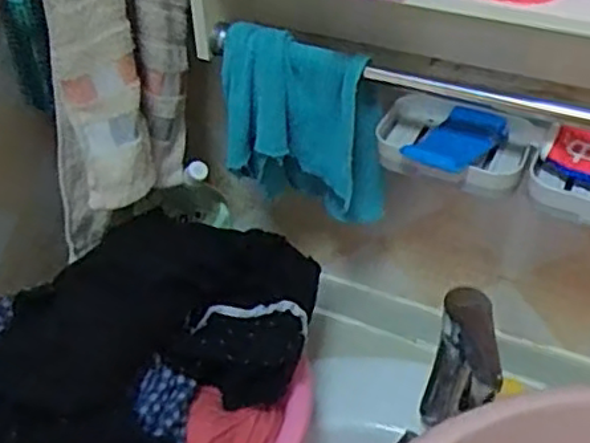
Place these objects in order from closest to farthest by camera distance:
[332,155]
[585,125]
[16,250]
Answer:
[585,125] → [332,155] → [16,250]

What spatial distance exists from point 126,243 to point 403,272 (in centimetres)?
33.0

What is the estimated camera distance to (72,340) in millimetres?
640

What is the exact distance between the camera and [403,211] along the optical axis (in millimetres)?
785

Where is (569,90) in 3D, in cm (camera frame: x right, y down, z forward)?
(23.9, -11.4, 63.0)

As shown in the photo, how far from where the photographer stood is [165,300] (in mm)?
667

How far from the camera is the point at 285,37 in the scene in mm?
626

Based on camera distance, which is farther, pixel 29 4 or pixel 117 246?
pixel 117 246

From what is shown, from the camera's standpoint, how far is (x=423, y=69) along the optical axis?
680mm

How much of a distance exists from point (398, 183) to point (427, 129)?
11.1cm

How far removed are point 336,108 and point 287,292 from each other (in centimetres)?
20.0

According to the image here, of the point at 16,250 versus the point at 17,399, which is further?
the point at 16,250

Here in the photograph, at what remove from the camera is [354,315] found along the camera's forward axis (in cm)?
89.3

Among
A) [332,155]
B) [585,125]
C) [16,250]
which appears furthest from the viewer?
[16,250]

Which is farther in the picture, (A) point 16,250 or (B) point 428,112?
(A) point 16,250

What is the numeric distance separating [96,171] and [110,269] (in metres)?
0.098

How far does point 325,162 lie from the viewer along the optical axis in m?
0.672

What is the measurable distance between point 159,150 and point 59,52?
154 mm

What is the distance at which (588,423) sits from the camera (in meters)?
0.590

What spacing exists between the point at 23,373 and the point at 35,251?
0.608 feet

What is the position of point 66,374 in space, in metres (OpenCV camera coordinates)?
(-0.190, 0.127, 0.631)

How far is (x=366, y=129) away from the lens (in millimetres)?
650

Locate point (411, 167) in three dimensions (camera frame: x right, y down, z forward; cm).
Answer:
(10.0, -4.6, 62.7)
